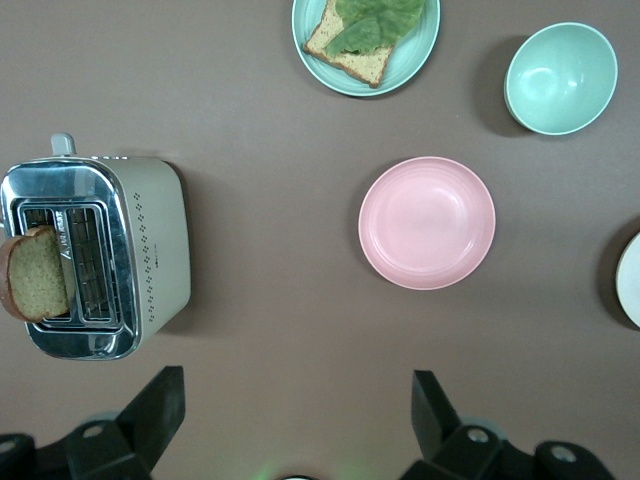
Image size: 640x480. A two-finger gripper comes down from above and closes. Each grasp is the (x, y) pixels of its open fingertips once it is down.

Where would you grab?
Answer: [[462, 221], [505, 214]]

